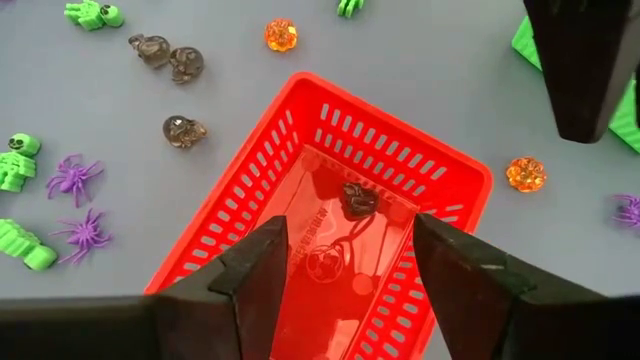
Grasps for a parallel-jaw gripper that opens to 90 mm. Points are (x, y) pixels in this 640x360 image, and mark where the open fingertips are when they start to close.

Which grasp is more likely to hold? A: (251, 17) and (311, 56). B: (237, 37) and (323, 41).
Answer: B

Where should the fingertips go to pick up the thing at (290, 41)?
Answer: [[242, 34], [318, 38]]

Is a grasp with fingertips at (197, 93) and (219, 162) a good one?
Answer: No

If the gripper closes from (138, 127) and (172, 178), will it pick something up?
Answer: No

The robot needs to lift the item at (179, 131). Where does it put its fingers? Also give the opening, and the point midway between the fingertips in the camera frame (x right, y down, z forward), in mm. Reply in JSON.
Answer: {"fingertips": [[157, 154], [214, 115]], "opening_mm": 44, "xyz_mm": [-85, -28, 210]}

